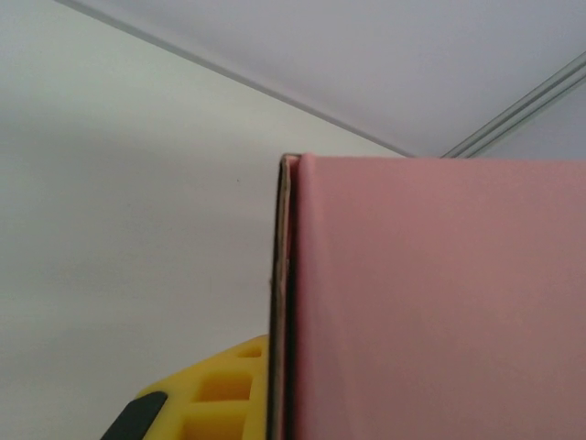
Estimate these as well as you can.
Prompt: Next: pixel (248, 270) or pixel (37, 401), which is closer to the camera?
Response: pixel (37, 401)

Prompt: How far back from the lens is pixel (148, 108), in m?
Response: 0.34 metres

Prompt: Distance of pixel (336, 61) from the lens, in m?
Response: 0.55 metres

